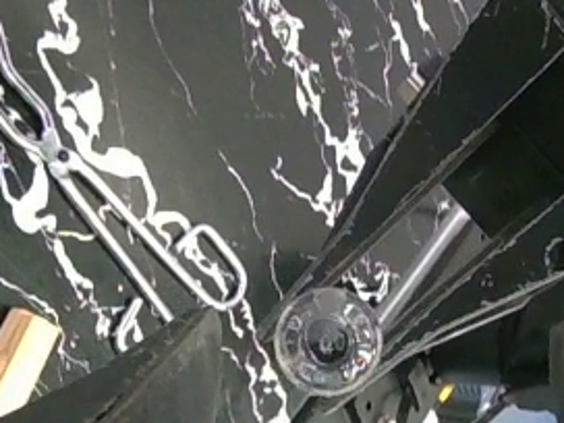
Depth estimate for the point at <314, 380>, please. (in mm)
149 millimetres

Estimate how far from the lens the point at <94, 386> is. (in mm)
106 millimetres

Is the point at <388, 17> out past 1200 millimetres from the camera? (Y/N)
N

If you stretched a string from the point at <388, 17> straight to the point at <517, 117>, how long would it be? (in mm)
327 millimetres

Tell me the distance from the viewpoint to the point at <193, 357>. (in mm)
129 millimetres

